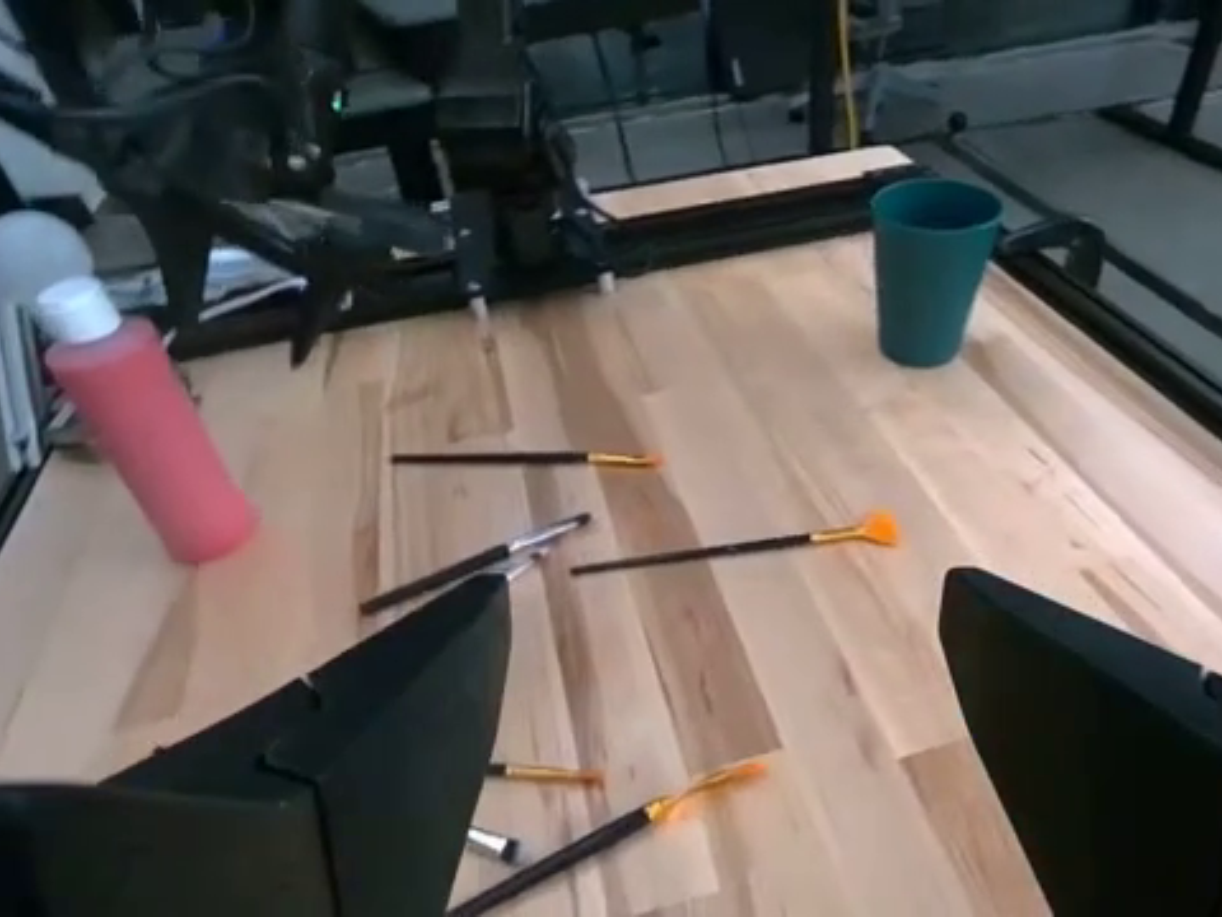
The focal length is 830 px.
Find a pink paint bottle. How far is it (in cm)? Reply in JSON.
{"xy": [105, 355], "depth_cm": 39.8}
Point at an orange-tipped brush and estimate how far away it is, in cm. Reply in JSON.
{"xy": [877, 531], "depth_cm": 45.1}
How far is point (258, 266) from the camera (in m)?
0.689
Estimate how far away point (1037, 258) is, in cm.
64.0
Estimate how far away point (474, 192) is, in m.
0.665
